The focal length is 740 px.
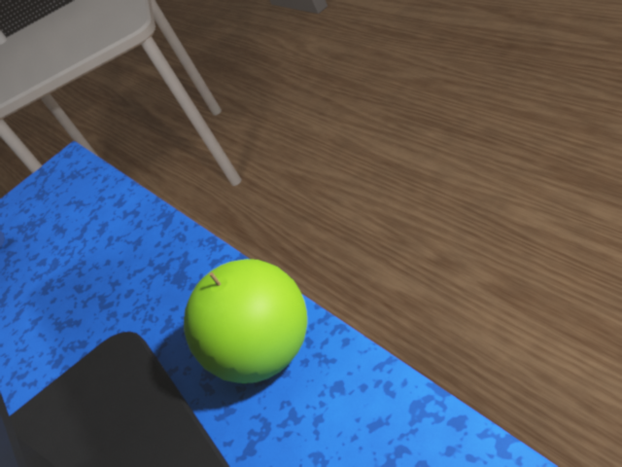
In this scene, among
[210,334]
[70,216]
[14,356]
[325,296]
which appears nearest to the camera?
[210,334]

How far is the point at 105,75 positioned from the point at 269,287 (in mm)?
2451

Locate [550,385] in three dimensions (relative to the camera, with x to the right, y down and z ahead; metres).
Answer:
(0.366, 0.232, 1.134)

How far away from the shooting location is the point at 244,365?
0.441 meters

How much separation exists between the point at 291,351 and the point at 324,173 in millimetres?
1311

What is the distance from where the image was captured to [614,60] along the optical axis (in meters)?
1.601

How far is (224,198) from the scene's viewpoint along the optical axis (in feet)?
6.045

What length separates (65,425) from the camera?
51.2 cm

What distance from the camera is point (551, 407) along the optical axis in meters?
1.109

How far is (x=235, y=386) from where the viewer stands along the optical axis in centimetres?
48.7

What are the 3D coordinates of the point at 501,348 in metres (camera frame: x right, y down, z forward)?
(0.311, 0.189, 1.215)

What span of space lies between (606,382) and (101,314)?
803mm

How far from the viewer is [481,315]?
1.277 m

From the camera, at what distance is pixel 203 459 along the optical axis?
44.3cm

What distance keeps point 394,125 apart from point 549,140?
1.284ft

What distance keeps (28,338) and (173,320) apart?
14.6 centimetres

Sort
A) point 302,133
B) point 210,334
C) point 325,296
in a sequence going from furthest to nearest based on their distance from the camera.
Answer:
point 302,133, point 325,296, point 210,334

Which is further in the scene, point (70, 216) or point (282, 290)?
point (70, 216)

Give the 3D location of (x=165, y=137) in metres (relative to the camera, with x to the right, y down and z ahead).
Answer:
(-0.429, -0.282, 2.188)

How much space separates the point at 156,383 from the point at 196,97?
187.2 centimetres

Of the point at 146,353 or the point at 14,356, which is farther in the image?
the point at 14,356

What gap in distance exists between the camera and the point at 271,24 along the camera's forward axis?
7.969 ft

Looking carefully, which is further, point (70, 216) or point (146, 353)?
point (70, 216)
